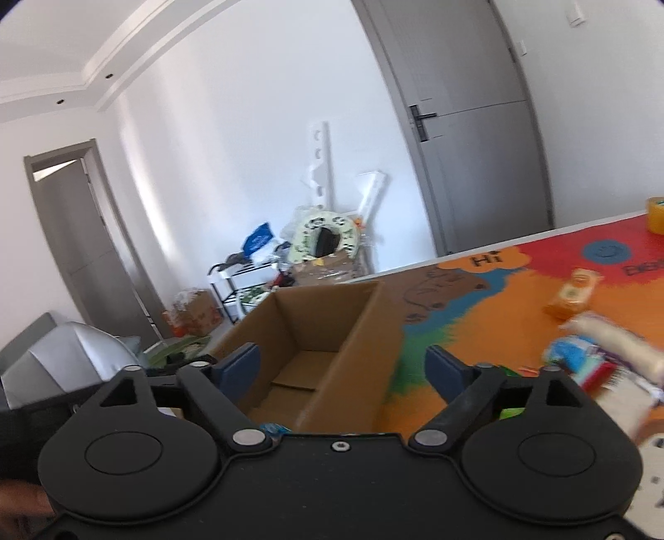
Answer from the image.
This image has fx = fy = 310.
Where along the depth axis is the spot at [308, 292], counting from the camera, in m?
~0.370m
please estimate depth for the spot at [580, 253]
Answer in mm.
~395mm
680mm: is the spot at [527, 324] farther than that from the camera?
no
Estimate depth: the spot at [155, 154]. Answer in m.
~2.079m
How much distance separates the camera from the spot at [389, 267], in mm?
~2099mm
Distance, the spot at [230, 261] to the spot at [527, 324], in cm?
~215.8cm
